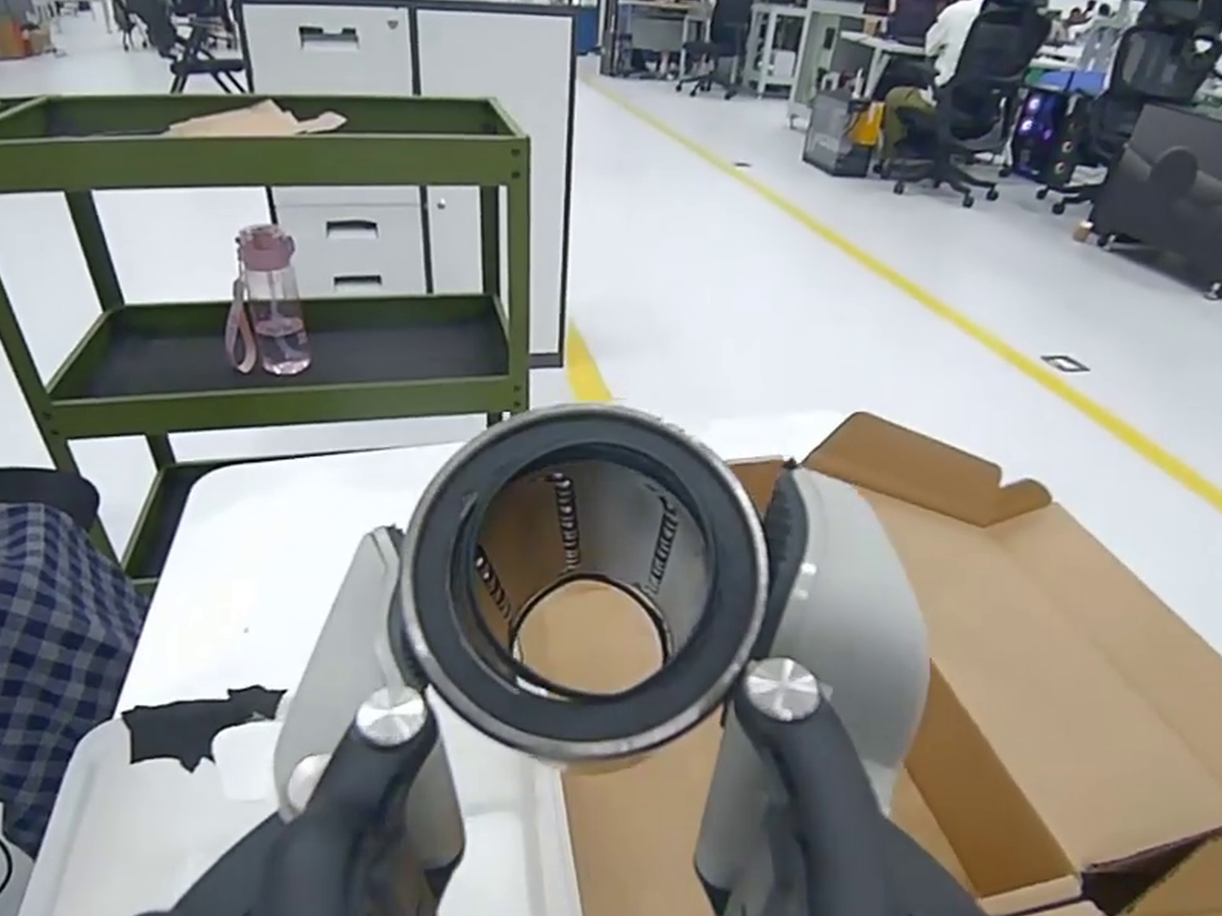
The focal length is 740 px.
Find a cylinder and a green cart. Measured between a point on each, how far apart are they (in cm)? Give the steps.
Cylinder: pixel (729, 580), depth ≈ 10.4 cm
Green cart: pixel (266, 149), depth ≈ 80.8 cm
Difference across the image ≈ 59.3 cm
Depth difference = 80.8 - 10.4 = 70.4 cm
Total distance = √(difference across the image² + depth difference²) = √(59.3² + 70.4²) = 92.0 cm
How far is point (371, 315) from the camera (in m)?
1.258
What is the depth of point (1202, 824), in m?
0.372
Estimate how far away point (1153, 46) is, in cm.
335.5
